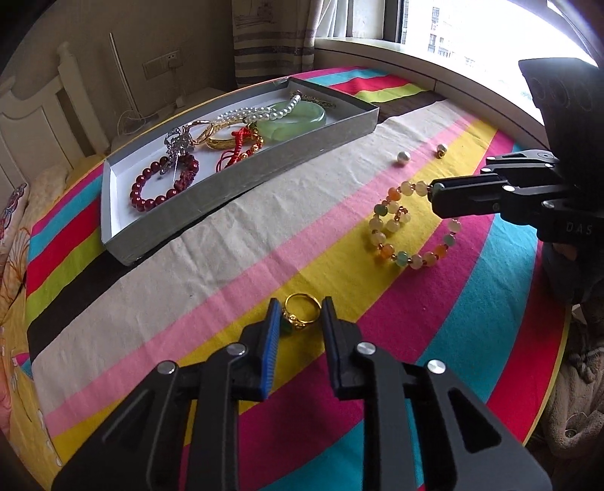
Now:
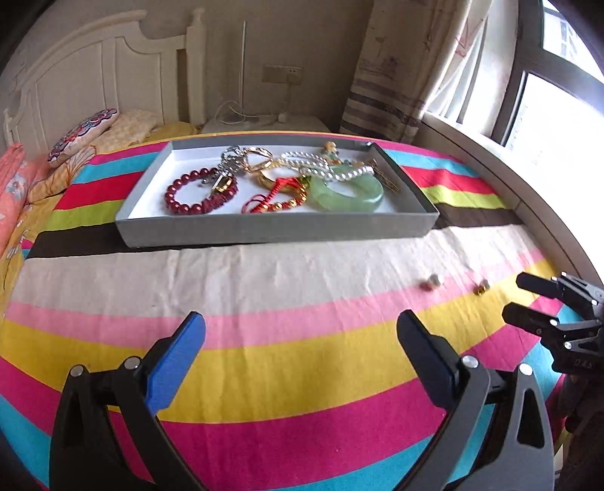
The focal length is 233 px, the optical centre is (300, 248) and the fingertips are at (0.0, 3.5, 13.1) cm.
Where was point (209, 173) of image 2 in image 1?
[160, 163]
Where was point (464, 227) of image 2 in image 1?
[399, 115]
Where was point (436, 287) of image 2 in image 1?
[407, 161]
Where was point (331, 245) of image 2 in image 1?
[307, 165]
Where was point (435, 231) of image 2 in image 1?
[380, 124]
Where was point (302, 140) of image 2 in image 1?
[227, 100]
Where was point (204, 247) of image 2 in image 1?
[201, 220]
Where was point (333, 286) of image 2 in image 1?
[331, 191]
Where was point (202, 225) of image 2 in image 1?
[188, 201]
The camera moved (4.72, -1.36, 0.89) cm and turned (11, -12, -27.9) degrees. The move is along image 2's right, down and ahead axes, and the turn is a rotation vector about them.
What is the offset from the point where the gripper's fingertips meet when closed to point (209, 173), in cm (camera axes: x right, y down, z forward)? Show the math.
Match in image 1: (160, 163)
Lens distortion: too large to triangulate
Depth by eye ~ 23.6 cm
Right of the camera ~ -10.2 cm
Down from the camera ~ -8.4 cm
From the fingertips = (right, down, depth) - fingertips = (-10.2, -8.4, 23.6) - (0.0, 3.5, 13.1) = (-10.2, -11.9, 10.5) cm
Between the fingers? no
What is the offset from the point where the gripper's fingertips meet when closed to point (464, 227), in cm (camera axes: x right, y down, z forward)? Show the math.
Match in image 1: (399, 115)
Lens distortion: too large to triangulate
Depth by eye ~ 23.8 cm
Right of the camera ~ 20.4 cm
Down from the camera ~ -2.6 cm
From the fingertips = (right, down, depth) - fingertips = (20.4, -2.6, 23.8) - (0.0, 3.5, 13.1) = (20.4, -6.1, 10.7) cm
Between the fingers? no
